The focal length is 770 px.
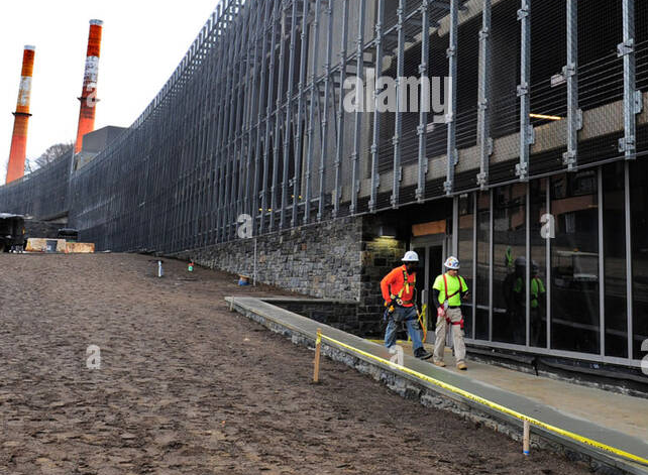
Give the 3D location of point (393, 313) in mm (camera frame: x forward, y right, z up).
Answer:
(13517, 1213, -1282)

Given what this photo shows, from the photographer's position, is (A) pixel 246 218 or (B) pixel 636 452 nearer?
(B) pixel 636 452

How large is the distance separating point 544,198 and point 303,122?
40.4 ft

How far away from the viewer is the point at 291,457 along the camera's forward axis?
737cm

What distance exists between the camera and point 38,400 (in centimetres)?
908

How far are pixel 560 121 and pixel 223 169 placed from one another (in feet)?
76.9

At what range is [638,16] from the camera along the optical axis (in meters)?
12.5

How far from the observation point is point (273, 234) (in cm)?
2781

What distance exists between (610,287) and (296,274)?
14371 mm

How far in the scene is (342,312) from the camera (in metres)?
20.7

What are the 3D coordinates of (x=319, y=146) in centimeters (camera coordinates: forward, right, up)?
(2314, -12, 274)

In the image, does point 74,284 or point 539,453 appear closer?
point 539,453

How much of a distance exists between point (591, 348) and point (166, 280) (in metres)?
17.3

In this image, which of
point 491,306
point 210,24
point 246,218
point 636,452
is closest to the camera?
point 636,452

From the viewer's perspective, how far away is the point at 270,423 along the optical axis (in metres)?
8.66

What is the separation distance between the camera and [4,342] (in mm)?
12892

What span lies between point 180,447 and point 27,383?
331 centimetres

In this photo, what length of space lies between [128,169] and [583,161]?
1941 inches

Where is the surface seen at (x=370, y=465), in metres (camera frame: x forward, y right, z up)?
(7.28, 0.44, -2.04)

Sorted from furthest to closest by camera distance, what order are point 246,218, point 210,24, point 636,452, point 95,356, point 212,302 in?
1. point 210,24
2. point 246,218
3. point 212,302
4. point 95,356
5. point 636,452

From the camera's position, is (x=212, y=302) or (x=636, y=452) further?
(x=212, y=302)

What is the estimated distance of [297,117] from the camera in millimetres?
25451

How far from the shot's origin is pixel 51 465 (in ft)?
22.0
